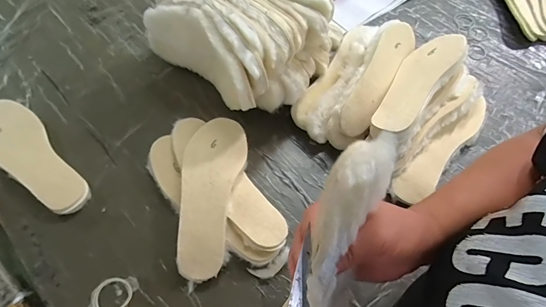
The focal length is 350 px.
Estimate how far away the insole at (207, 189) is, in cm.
55.5
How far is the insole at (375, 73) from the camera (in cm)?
62.5
